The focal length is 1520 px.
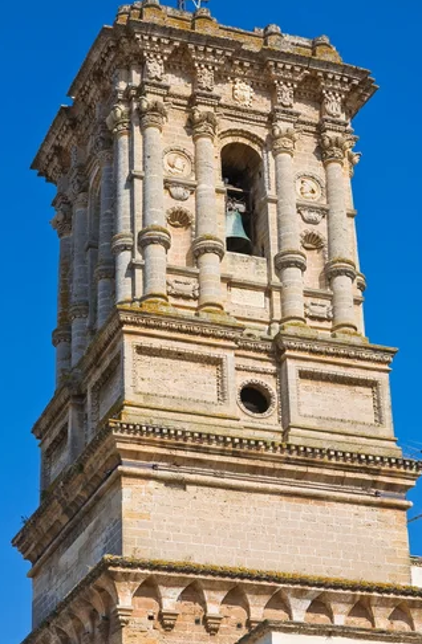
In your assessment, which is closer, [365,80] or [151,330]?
[151,330]

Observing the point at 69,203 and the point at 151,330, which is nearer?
the point at 151,330

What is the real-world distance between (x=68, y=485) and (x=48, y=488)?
89.8 inches

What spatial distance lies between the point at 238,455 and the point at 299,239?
18.6 ft

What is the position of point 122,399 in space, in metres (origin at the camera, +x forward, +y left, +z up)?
(27.29, 1.58, -1.39)

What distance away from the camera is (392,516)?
28353 millimetres

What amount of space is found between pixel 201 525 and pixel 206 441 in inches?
59.4

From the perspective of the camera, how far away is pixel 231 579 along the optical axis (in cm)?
2592

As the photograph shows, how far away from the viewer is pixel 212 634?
2562 centimetres

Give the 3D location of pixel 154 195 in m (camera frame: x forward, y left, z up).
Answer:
(30.08, 1.11, 2.50)

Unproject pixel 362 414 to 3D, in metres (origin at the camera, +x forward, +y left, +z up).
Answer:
(29.26, -2.92, -1.77)

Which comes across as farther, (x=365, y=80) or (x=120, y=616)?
(x=365, y=80)

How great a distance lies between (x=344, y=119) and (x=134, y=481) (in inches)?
409

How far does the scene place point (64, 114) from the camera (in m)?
34.1

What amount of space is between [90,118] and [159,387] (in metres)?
8.10

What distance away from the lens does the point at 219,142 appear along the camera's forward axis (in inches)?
1249

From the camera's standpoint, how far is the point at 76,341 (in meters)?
31.7

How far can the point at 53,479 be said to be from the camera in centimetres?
3105

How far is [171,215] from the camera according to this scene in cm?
3042

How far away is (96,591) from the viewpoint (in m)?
25.8

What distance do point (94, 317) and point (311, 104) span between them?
6630 millimetres
